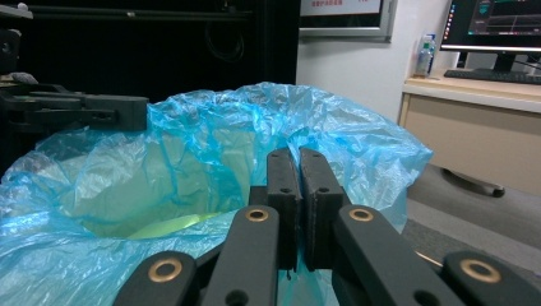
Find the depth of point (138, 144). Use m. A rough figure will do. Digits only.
0.2
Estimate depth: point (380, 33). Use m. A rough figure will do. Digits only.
1.4
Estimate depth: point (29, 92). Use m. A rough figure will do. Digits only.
0.2
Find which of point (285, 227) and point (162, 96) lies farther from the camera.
point (162, 96)
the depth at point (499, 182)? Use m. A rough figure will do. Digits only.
1.2
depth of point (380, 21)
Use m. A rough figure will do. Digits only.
1.3
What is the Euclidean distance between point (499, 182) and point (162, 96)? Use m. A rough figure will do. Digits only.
1.6
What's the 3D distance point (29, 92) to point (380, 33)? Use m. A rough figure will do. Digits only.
1.5
